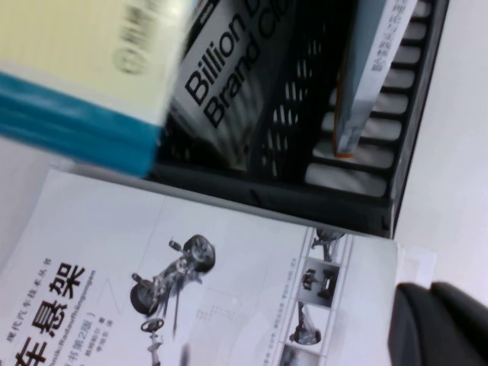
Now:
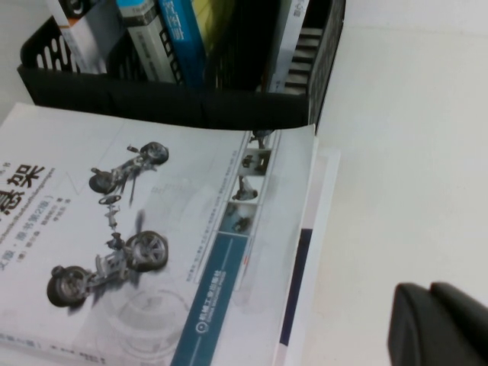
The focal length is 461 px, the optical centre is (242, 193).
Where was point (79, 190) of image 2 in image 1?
[121, 307]
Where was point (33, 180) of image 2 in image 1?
[74, 287]
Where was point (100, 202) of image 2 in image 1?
[142, 328]
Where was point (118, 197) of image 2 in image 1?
[161, 321]
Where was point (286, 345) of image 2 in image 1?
out of view
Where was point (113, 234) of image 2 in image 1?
out of view
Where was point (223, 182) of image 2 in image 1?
[278, 310]
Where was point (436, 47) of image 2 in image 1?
out of view
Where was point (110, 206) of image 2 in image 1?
[152, 335]
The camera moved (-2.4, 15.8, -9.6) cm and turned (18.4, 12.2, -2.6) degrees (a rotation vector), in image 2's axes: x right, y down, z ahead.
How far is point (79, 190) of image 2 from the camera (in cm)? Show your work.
Match in image 1: (121, 307)
Lens distortion: small
Without the rotation = (121, 307) rotated by (-18.4, -12.2, 2.6) degrees = (-33, 496)
Shift in y = 496 - 190 = 306 px
Pixels from centre = 496 - 193 = 303 px
Depth = (focal length * move down - pixels from centre * move ahead) / shift = (461 * 15.8 - 303 * (-9.6)) / 306 = (7283.8 - (-2908.8)) / 306 = 10192.6 / 306 = 33.3 cm
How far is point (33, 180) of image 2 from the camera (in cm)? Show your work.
Match in image 1: (74, 287)
Lens distortion: small
Without the rotation = (74, 287) rotated by (-18.4, -12.2, 2.6) degrees = (-93, 470)
Shift in y = 470 - 180 = 290 px
Pixels from centre = 470 - 193 = 277 px
Depth = (focal length * move down - pixels from centre * move ahead) / shift = (461 * 15.8 - 277 * (-9.6)) / 290 = (7283.8 - (-2659.2)) / 290 = 9943 / 290 = 34.3 cm
